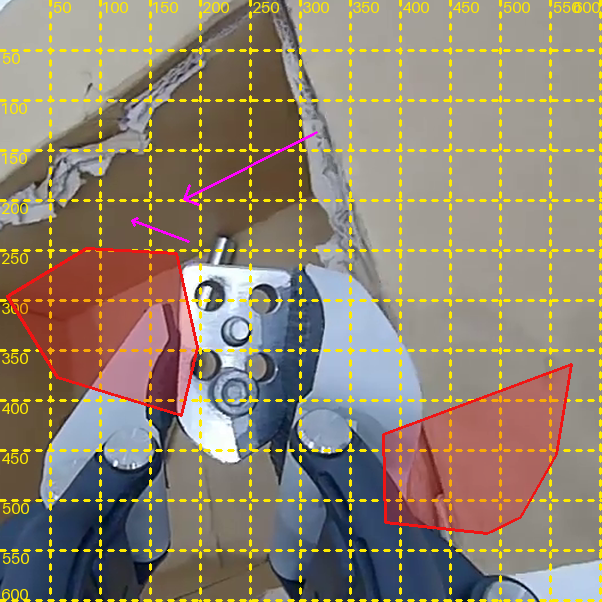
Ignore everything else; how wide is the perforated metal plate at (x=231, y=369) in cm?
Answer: 2 cm
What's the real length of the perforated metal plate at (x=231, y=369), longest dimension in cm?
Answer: 4 cm
